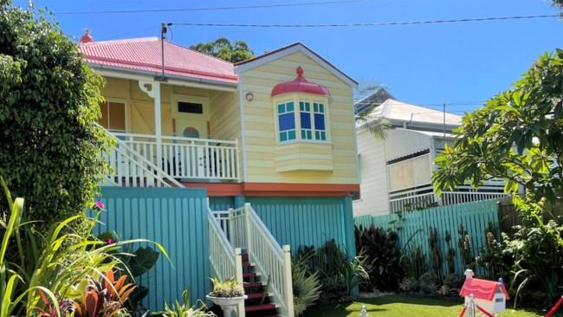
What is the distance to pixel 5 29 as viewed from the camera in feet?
18.8

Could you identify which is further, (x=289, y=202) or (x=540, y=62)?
(x=289, y=202)

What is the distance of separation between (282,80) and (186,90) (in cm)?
280

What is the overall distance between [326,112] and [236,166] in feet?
8.92

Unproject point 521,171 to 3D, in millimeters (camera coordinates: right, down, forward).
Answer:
(3676, 205, 7664)

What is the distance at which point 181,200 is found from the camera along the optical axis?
977 centimetres

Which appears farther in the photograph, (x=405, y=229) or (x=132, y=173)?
(x=405, y=229)

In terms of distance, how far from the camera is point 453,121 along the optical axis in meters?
22.3

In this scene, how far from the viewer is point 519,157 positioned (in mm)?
7480

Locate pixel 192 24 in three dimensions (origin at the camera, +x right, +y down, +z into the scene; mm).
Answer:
(-2331, -3513, 13156)

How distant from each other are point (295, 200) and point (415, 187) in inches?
299

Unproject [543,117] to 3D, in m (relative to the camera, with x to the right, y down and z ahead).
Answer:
(3.20, -0.50, 6.12)

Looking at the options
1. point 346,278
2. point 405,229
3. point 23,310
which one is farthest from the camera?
point 405,229

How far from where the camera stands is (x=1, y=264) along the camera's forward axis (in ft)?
15.0

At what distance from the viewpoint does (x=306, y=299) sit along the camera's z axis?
9.69 meters

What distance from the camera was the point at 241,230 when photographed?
1039 cm

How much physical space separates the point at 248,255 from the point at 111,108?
5.83m

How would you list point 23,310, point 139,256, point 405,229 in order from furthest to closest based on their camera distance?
point 405,229
point 139,256
point 23,310

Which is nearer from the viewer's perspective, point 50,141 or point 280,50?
point 50,141

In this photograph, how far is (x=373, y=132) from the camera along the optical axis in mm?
19250

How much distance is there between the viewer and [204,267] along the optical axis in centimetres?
974

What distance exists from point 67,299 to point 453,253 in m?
9.72

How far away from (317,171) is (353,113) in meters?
2.17
